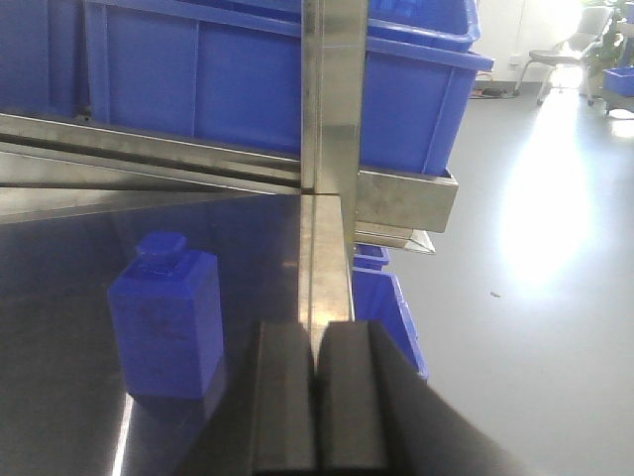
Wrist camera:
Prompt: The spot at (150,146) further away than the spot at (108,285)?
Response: Yes.

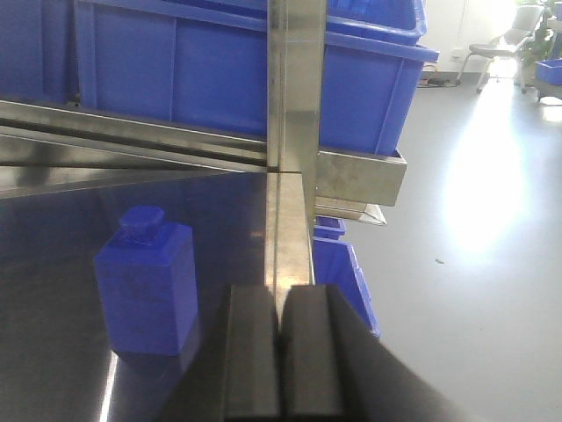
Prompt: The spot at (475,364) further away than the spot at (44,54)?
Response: Yes.

